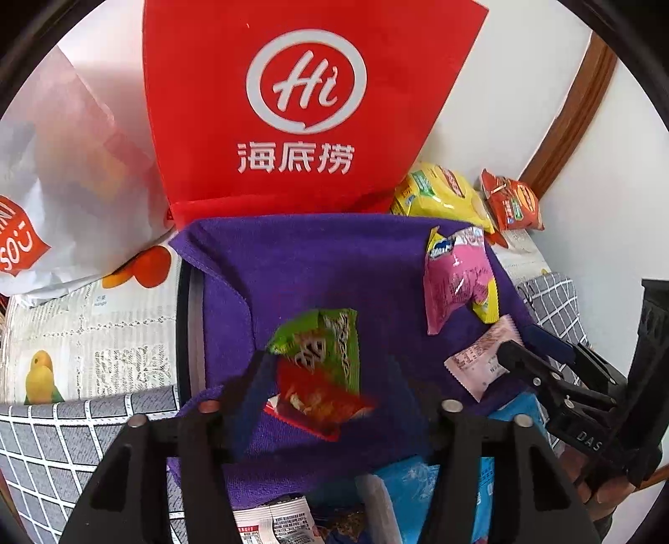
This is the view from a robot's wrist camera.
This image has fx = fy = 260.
3D dist point (319, 436) to point (512, 306) (centimetres) = 24.1
point (351, 218) range from camera (centimetres) = 23.9
distance point (519, 319) to point (512, 201) (centimetres) = 27.6
farther from camera (point (417, 116) vs point (512, 306)) = point (512, 306)
point (319, 436) depth (from camera) (centimetres) = 15.6
depth at point (519, 319) (centimetres) = 22.6
